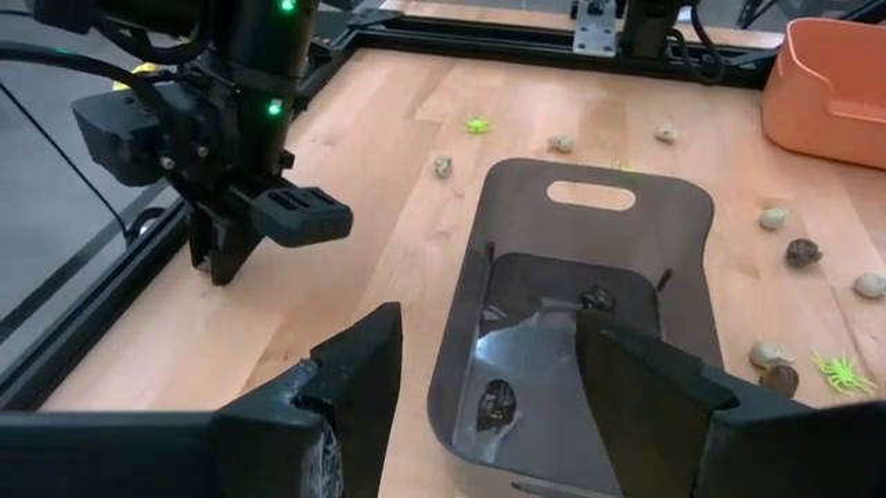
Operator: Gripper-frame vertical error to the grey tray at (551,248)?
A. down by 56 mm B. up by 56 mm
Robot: A. down by 56 mm
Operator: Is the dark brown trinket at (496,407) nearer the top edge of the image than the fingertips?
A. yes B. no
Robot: B. no
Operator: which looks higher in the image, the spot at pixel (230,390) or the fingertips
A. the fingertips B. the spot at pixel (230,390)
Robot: A. the fingertips
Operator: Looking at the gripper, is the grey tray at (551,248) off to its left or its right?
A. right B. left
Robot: A. right
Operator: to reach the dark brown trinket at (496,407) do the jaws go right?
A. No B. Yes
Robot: B. Yes
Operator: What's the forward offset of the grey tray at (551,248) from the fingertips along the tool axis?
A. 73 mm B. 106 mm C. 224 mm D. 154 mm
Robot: C. 224 mm
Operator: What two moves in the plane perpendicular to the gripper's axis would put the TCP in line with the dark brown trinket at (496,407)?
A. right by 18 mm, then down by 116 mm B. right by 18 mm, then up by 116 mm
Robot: A. right by 18 mm, then down by 116 mm
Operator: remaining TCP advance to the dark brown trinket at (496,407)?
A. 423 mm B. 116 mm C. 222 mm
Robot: B. 116 mm
